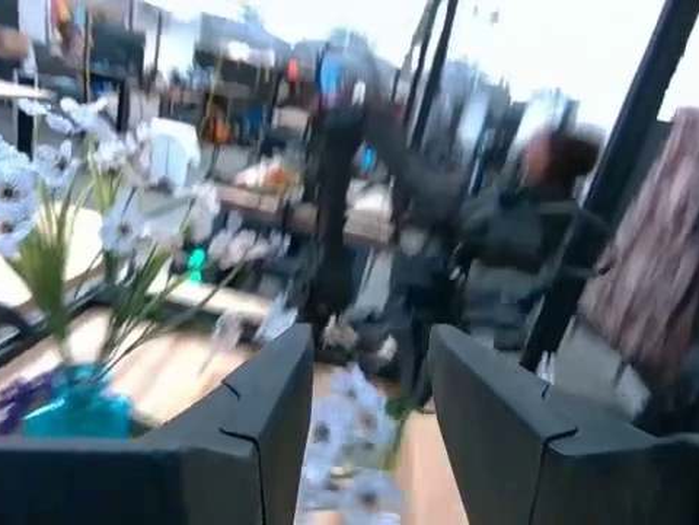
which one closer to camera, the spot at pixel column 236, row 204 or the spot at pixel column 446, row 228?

The spot at pixel column 446, row 228.

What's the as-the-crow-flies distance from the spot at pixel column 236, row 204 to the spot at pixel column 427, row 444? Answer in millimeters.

Around 1338 mm.

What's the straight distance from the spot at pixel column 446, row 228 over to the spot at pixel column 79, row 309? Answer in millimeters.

Around 599 mm.

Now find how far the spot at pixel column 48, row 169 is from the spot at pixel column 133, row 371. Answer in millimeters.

Around 430 mm.

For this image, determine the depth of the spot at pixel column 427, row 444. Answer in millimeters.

Around 656 mm.

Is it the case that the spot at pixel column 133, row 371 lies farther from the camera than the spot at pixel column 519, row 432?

Yes.

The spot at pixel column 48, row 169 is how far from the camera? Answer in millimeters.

Around 290 mm.

